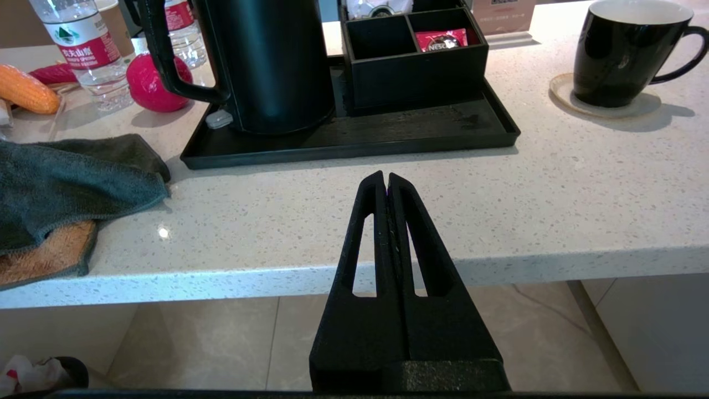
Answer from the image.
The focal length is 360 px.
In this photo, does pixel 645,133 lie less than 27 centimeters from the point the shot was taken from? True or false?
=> false
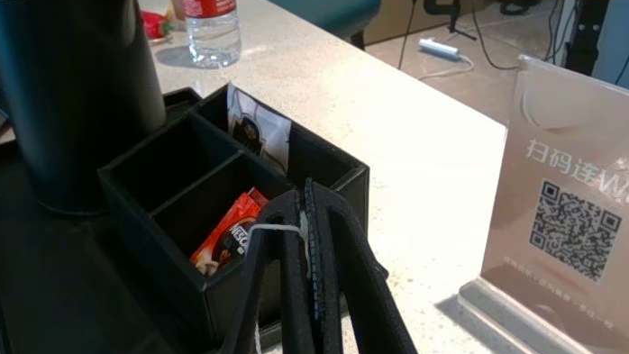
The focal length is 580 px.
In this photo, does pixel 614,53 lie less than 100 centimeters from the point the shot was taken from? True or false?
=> false
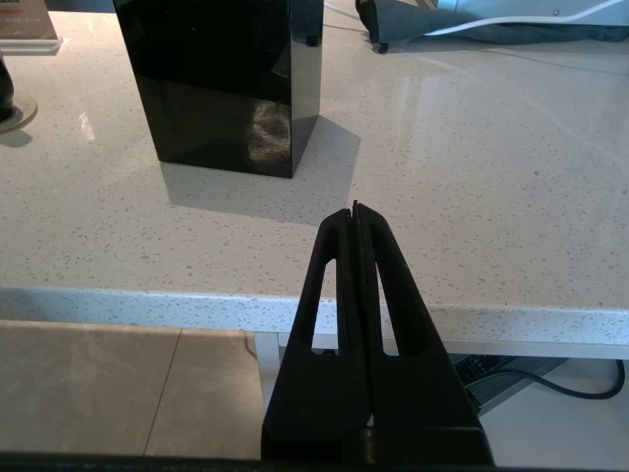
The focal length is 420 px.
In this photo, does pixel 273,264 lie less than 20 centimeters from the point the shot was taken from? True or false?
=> false
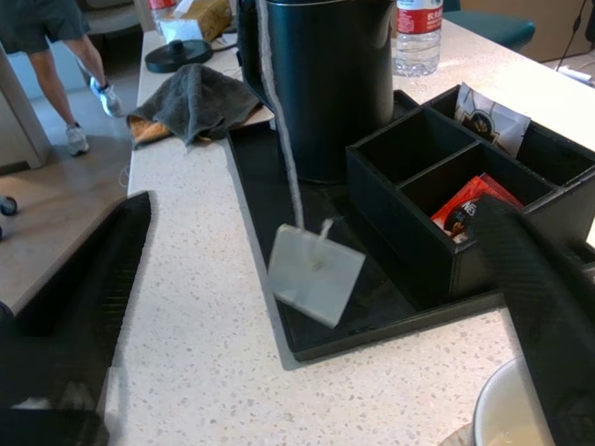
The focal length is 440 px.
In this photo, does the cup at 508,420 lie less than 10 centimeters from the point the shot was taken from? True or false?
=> false
